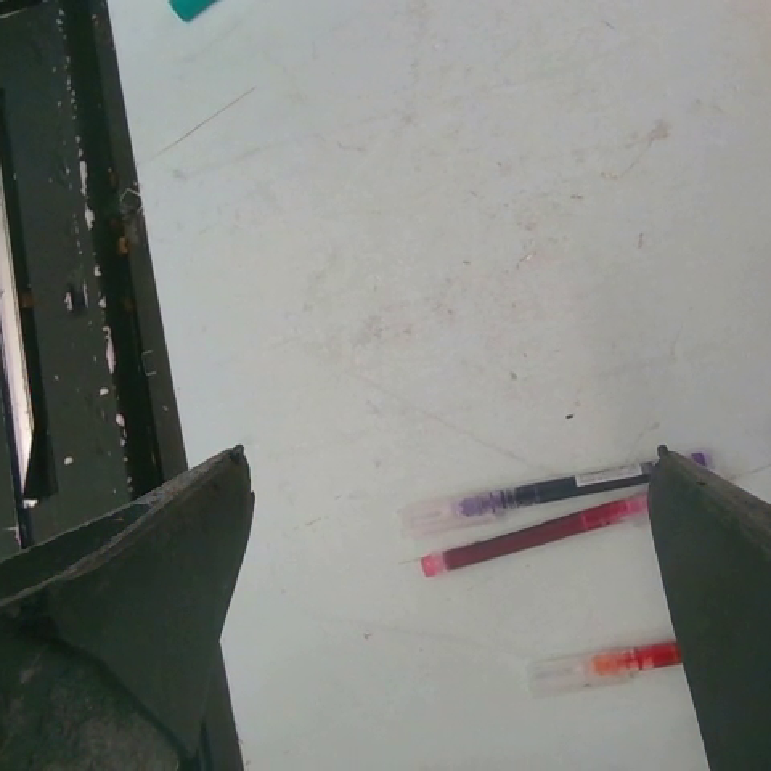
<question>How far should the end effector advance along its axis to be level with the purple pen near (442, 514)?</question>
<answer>About 7.7 cm.</answer>
